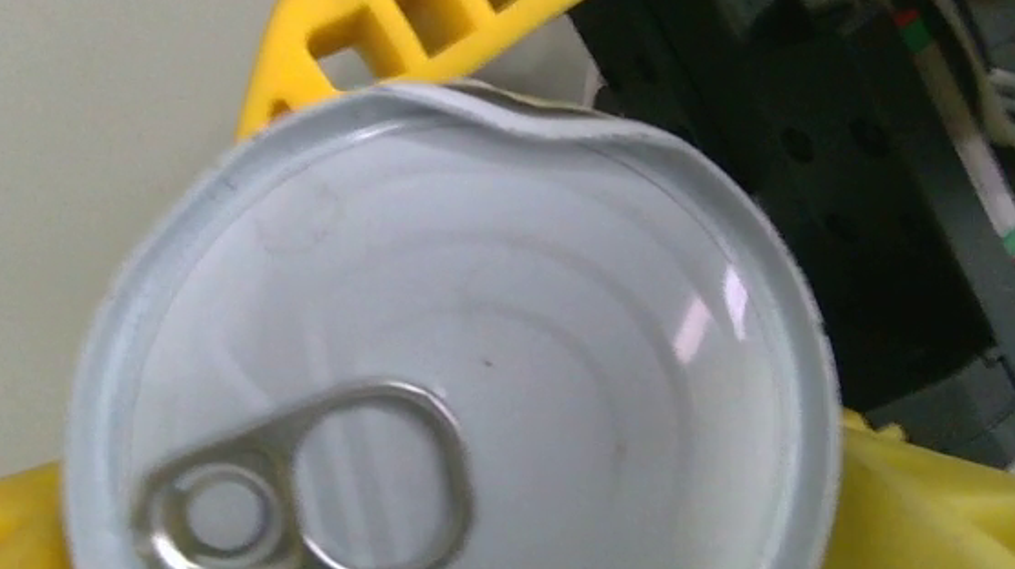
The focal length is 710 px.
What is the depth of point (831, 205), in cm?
11.1
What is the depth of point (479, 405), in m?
0.072
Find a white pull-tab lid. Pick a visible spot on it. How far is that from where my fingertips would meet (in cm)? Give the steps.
Where the fingertips would meet: pixel (483, 469), depth ~ 9.4 cm
White pull-tab lid: pixel (606, 473), depth ~ 7.3 cm
Ahead = object depth - fingertip depth = 7.3 - 9.4 = -2.1 cm
Right of the fingertips ~ 1.2 cm
Down from the fingertips ~ -0.7 cm
Distance = sqrt(ahead**2 + right**2 + down**2) = sqrt((-2.1)**2 + 1.2**2 + (-0.7)**2) = 2.5 cm
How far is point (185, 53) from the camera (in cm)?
17.7
